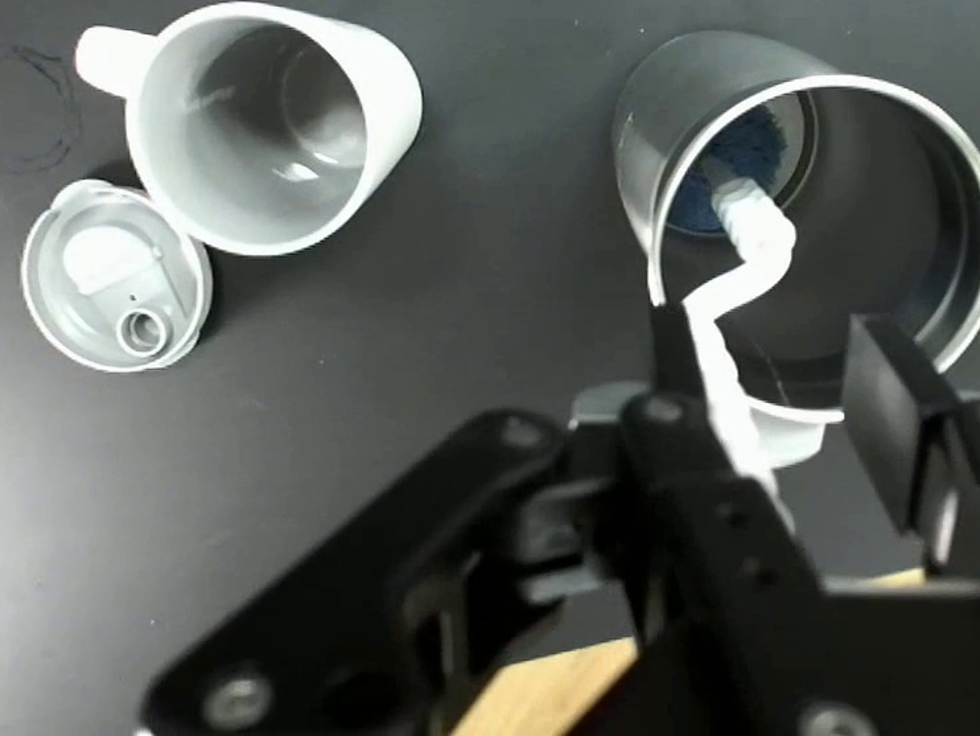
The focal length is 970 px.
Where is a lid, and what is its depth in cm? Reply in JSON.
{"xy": [115, 271], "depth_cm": 45.6}
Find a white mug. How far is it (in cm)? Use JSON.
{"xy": [274, 99], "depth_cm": 43.4}
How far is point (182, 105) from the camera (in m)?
0.351
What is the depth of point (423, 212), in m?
0.463
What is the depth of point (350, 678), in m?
0.083
